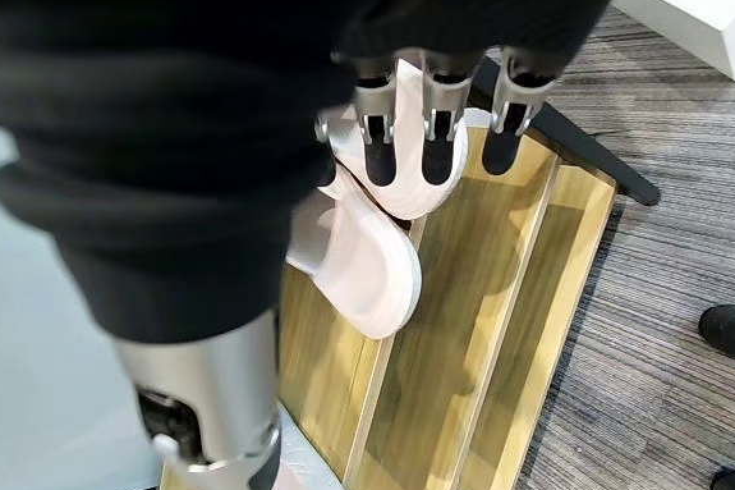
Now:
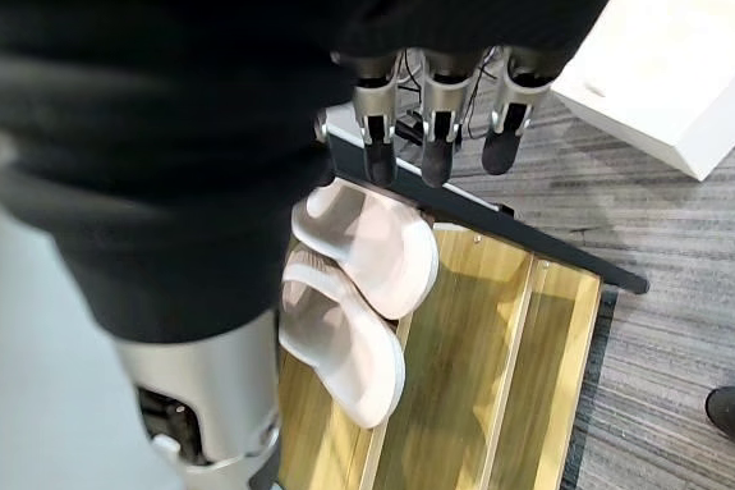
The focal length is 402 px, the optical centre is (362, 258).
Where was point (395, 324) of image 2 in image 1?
[407, 225]
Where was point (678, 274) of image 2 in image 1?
[693, 184]
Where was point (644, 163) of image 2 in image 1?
[674, 57]
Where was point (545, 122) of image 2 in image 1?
hidden
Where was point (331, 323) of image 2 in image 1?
[329, 225]
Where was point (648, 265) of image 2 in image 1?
[663, 174]
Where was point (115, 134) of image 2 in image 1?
on the gripper
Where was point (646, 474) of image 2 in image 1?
[631, 379]
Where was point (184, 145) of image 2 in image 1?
on the gripper
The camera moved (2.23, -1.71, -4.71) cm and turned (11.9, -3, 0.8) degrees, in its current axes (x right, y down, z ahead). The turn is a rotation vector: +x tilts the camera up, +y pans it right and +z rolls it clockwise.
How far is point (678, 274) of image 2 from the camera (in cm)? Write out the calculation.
Match in image 1: (693, 184)
Lens distortion: small
Without the rotation = (693, 184) rotated by (-11.9, 3, -0.8) degrees = (723, 262)
Shift in x = 723 - 678 = 45 px
Pixels from centre = 723 - 362 = 361 px
Depth = (focal length · move right - pixels from centre · move ahead) / shift = (402 · 2.23 - 361 · (-4.71)) / 45 = (896.46 - (-1700.31)) / 45 = 2596.77 / 45 = 57.7 cm
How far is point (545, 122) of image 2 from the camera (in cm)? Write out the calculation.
Match in image 1: hidden, so can't triangulate
Estimated depth ≈ 78.2 cm
